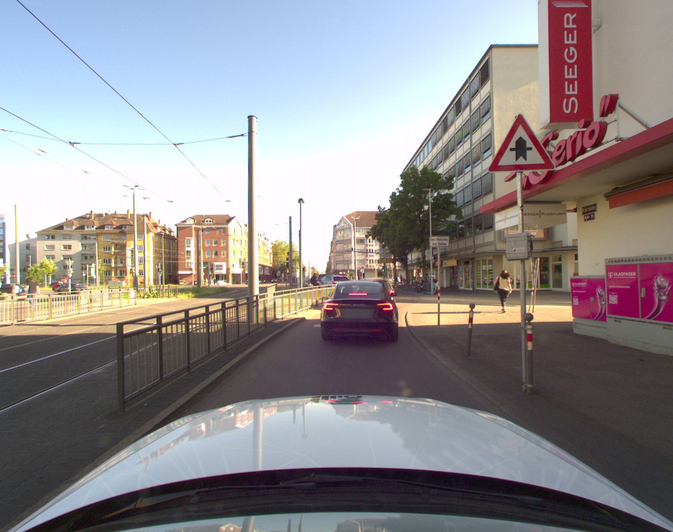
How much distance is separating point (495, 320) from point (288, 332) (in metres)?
6.60

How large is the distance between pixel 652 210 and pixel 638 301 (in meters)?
1.81

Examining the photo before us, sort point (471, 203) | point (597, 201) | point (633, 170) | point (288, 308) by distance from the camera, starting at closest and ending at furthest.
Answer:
point (633, 170) < point (597, 201) < point (288, 308) < point (471, 203)

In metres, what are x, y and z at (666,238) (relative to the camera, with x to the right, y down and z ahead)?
(6.18, -0.50, 6.00)

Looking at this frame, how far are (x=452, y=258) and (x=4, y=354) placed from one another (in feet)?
100

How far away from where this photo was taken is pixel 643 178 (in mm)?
6400

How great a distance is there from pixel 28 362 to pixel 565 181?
421 inches

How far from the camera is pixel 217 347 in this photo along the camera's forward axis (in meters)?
5.83

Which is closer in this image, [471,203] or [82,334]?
[82,334]

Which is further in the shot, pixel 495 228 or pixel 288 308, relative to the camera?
pixel 288 308

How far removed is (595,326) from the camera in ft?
23.4

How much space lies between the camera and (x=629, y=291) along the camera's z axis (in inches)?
243

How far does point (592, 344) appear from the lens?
20.8 ft

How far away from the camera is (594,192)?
24.4ft

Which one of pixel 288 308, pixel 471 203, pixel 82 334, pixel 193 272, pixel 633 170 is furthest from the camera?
pixel 193 272

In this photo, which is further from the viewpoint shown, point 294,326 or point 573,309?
point 294,326

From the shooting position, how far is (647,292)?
5.82 metres

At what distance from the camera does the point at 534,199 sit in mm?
8138

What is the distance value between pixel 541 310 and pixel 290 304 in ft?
34.7

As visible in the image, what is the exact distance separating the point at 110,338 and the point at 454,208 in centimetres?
2601

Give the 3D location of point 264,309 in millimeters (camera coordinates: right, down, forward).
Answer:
(-2052, 1226, 8881)

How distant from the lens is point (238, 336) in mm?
6819

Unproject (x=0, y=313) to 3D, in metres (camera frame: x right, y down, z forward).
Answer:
(-10.05, 1.42, 9.25)
